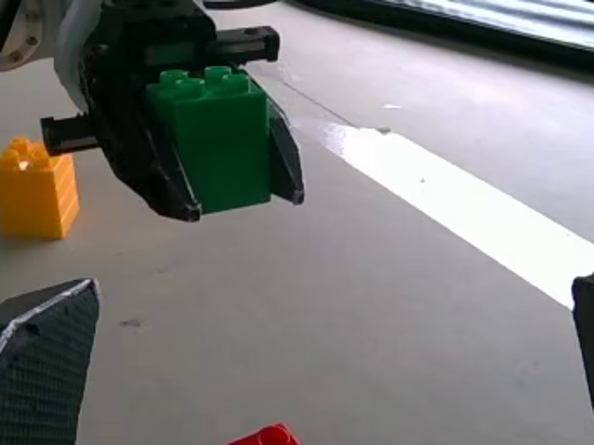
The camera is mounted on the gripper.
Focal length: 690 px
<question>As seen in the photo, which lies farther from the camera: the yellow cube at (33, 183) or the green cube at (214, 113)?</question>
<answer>The yellow cube is the farther one.</answer>
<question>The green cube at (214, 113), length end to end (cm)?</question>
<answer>4.3 cm end to end.</answer>
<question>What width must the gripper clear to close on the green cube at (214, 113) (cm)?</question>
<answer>2.9 cm, roughly.</answer>
